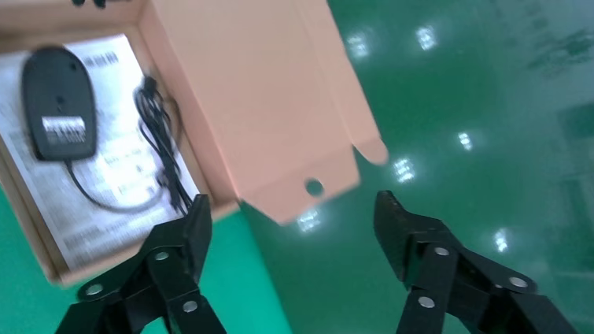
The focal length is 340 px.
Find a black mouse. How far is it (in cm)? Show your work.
Pixel: (57, 92)
Edges: (48, 46), (70, 161)
Apparent size = √((70 − 48)² + (161 − 46)²) = 117 px
Real size ≈ 11.2 cm
Distance = focal length × real size / apparent size = 340 × 11.2 / 117 = 32.5 cm
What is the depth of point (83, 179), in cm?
33.5
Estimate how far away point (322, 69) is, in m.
0.444
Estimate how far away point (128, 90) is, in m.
0.373
